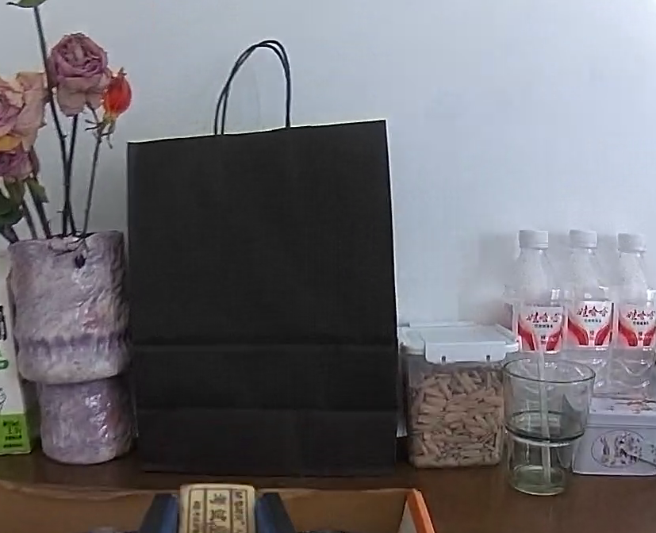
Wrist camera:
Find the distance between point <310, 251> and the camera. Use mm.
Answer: 542
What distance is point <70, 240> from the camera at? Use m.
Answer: 0.539
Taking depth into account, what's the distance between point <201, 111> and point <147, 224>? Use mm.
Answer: 168
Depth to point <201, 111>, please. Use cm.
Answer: 64.5
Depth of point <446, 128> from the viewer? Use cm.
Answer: 63.8
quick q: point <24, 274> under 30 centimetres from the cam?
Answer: no
